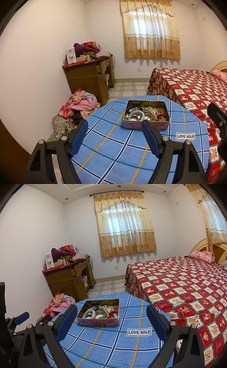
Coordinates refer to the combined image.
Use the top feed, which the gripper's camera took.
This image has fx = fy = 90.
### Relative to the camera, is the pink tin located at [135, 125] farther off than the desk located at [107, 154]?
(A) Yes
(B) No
(A)

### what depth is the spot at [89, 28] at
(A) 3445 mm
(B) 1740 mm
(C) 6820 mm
(B)

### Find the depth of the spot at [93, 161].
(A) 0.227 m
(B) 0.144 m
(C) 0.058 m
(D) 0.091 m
(A)

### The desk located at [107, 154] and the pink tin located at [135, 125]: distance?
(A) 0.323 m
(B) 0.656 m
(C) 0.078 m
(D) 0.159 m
(D)

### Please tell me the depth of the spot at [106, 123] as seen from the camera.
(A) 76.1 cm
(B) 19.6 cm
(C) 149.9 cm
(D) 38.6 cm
(D)

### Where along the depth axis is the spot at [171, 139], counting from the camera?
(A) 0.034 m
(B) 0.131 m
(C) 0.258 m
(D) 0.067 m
(C)

